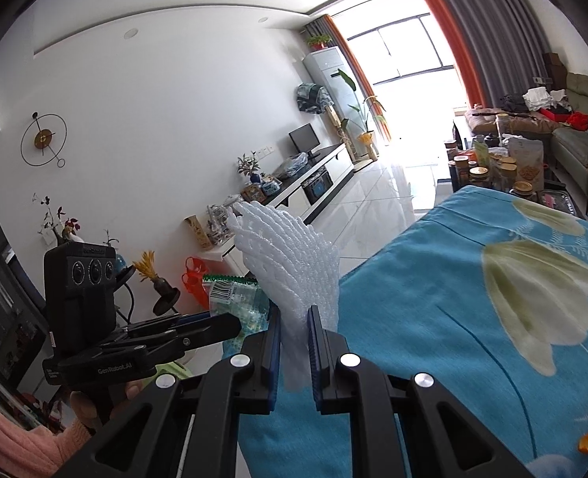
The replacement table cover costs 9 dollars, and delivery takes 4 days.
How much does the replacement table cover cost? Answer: The replacement table cover costs 9 dollars.
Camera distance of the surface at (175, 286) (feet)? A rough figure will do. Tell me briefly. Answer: Approximately 5 ft.
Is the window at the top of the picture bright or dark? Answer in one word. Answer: Bright
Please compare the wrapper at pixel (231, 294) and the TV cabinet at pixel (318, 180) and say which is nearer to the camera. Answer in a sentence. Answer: The wrapper is closer to the camera.
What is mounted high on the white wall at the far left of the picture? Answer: A round wire wall decoration
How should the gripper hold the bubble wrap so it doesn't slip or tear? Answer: Gently, with a light pinch
